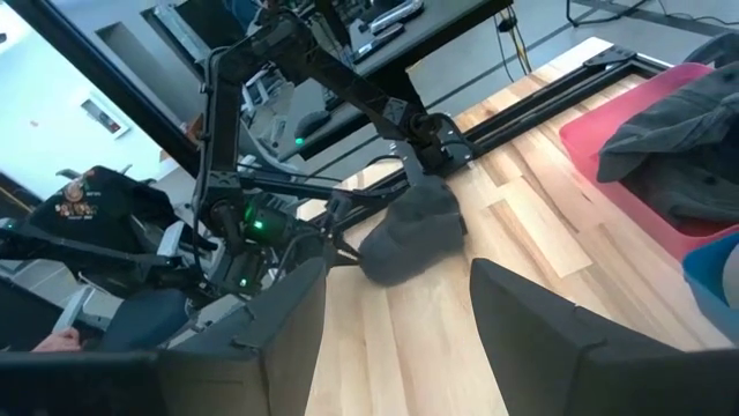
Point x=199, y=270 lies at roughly 84.8 cm from the camera.
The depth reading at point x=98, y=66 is 54.8 cm.
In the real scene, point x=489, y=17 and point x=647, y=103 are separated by 51.1 cm, point to point.
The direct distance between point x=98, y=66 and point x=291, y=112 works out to 75.9 cm.
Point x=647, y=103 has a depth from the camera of 53.5 cm.
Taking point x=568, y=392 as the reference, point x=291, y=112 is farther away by 122.0 cm.
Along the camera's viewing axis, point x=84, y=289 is 181.9 cm out.
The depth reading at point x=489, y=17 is 91.9 cm.
